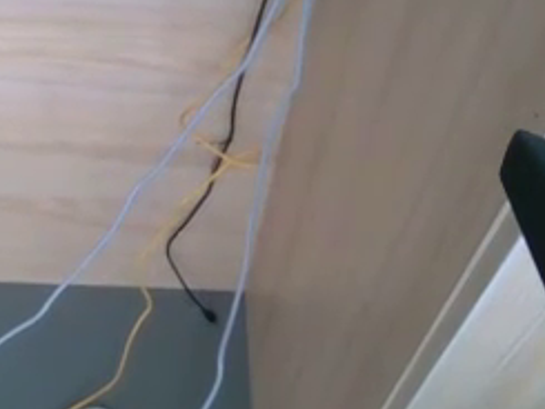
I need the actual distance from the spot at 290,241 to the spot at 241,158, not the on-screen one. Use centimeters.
15.3 centimeters
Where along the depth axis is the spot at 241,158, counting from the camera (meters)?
0.976 meters
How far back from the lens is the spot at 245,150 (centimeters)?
96.8 centimeters
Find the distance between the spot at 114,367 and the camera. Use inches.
42.6 inches
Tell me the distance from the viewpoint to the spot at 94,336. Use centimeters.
110.8 centimeters
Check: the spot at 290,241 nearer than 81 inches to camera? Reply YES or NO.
YES
